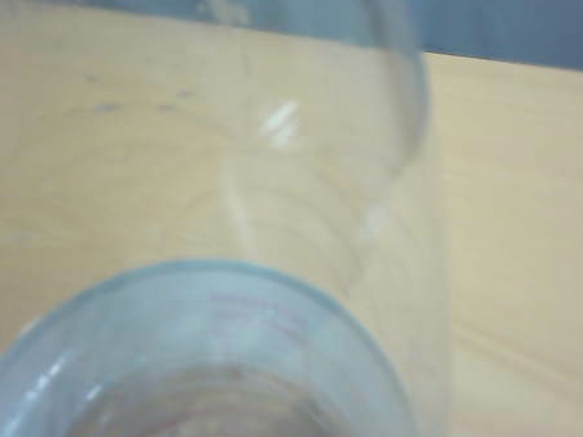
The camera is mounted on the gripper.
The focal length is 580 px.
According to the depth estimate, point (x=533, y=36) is 1557 mm from the camera.
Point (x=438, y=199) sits 354 mm from the camera.
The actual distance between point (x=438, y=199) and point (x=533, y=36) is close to 1409 mm.
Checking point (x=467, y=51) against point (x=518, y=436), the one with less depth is point (x=518, y=436).
